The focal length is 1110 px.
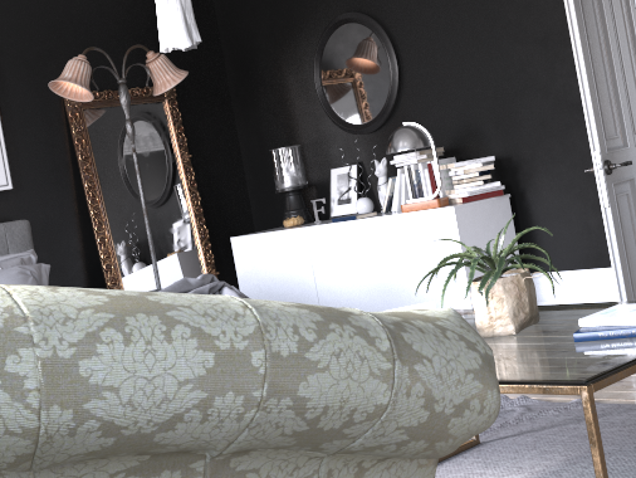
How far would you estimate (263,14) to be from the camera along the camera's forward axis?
9.09 metres

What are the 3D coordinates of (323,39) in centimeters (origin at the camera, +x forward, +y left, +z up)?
(852, -4, 153)

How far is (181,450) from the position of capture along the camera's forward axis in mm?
1492

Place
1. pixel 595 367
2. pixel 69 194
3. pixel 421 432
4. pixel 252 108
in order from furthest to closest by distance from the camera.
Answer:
pixel 252 108 > pixel 69 194 > pixel 595 367 > pixel 421 432

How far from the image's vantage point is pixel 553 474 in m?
3.97

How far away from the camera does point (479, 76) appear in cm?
749

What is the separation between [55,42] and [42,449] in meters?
7.64

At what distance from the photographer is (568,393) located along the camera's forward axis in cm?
282

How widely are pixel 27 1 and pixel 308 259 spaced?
2875mm

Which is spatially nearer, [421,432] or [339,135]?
[421,432]

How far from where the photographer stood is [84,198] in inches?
340

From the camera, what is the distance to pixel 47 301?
4.41ft

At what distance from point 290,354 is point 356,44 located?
7025 mm

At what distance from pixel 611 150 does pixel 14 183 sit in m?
4.49

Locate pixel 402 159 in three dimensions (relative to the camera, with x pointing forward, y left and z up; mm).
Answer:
(7669, -587, 552)

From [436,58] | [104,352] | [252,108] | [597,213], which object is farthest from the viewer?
[252,108]

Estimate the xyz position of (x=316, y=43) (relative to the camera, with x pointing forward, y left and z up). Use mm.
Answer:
(8671, 15, 1530)

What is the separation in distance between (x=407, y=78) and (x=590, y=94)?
2.49 metres

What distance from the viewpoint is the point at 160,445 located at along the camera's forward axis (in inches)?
55.7

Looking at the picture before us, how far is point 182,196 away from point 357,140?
1.56 meters

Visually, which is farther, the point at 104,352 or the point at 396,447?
the point at 396,447

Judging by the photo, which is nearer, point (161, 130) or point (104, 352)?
point (104, 352)

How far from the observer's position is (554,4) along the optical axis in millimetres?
6926
